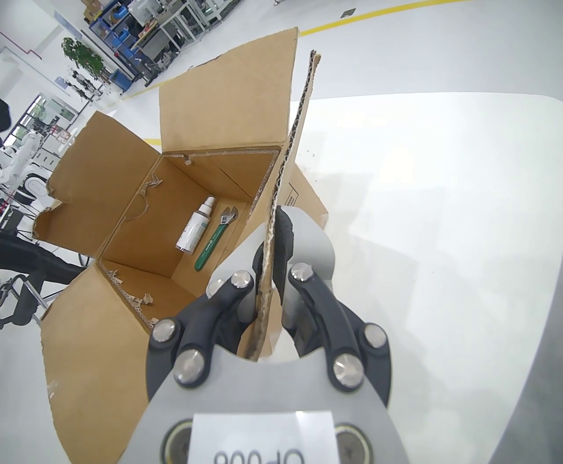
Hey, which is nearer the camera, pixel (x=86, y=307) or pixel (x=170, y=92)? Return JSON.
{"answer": "pixel (x=86, y=307)"}
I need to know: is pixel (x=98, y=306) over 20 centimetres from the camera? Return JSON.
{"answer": true}
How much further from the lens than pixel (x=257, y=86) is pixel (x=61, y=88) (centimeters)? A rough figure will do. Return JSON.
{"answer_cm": 454}
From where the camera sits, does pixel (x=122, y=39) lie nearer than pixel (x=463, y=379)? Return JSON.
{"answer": false}
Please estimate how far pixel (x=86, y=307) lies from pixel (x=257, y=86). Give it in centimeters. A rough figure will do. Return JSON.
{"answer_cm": 35}
